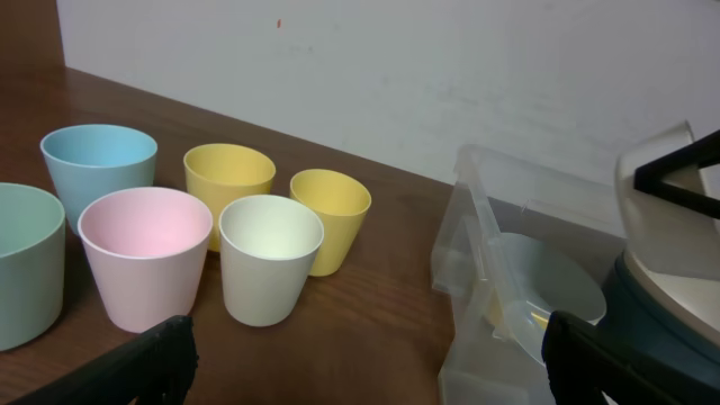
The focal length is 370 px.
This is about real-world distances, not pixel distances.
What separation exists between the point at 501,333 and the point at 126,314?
23.6 centimetres

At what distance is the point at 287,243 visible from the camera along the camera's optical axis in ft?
1.01

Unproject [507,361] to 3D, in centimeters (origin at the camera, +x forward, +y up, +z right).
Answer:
(20.1, -8.8, 8.1)

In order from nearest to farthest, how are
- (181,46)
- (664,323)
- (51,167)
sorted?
1. (51,167)
2. (664,323)
3. (181,46)

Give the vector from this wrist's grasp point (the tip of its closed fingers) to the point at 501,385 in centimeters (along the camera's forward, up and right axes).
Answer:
(11.7, -7.3, 8.2)

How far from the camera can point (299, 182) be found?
34.6cm

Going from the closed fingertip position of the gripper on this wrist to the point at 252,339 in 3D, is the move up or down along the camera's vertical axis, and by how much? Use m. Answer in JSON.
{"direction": "down", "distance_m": 0.071}

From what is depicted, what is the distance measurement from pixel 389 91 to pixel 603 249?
1.197 feet

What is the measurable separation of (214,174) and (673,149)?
0.36 m

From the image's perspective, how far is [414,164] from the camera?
630 millimetres

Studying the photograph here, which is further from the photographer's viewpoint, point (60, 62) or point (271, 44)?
point (60, 62)

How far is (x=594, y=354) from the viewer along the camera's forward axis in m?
0.07

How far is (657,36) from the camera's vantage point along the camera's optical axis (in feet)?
1.59

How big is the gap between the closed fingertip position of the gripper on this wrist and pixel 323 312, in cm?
23.7

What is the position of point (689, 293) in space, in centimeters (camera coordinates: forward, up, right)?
(31.0, -7.7, 28.0)

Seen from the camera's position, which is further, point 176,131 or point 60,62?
point 60,62

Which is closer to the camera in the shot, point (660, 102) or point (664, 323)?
point (664, 323)

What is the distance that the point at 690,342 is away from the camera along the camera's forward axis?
0.29 metres

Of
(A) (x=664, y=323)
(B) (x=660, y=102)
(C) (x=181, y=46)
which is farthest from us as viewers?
(C) (x=181, y=46)

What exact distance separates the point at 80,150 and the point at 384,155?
0.42m

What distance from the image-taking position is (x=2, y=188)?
22.8 centimetres

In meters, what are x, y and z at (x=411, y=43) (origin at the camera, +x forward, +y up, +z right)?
(0.537, 0.236, 0.072)

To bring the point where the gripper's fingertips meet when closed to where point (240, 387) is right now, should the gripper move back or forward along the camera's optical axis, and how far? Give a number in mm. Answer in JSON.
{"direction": "forward", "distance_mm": 150}

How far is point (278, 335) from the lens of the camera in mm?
289

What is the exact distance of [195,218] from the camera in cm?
26.7

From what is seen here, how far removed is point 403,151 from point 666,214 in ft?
1.37

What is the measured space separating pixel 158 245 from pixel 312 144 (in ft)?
1.25
